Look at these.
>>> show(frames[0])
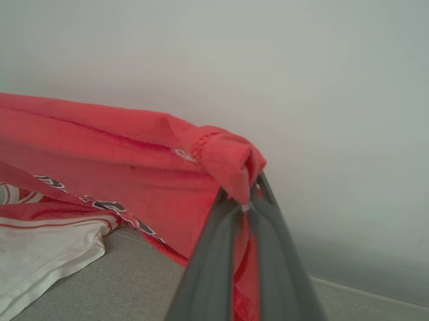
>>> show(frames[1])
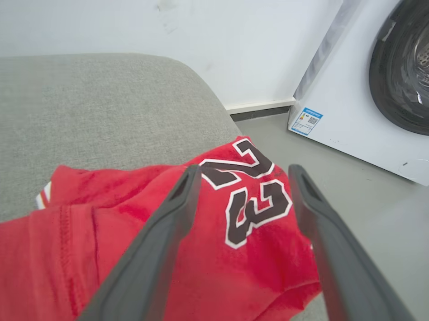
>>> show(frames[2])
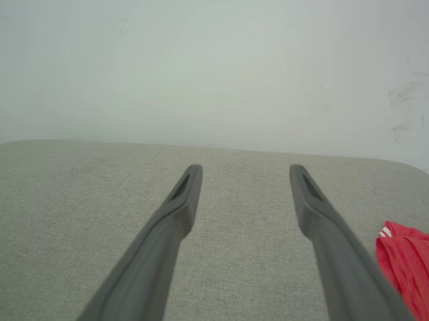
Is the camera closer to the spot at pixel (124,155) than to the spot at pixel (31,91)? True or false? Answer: true
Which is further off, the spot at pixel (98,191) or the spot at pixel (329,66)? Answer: spot at pixel (329,66)
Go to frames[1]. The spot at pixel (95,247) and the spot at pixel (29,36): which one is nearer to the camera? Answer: spot at pixel (95,247)
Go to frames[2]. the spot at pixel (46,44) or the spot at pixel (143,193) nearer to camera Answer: spot at pixel (143,193)
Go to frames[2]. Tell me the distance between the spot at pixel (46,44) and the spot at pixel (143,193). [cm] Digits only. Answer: 61.1
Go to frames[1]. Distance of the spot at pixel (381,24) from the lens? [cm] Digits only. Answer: 48.4
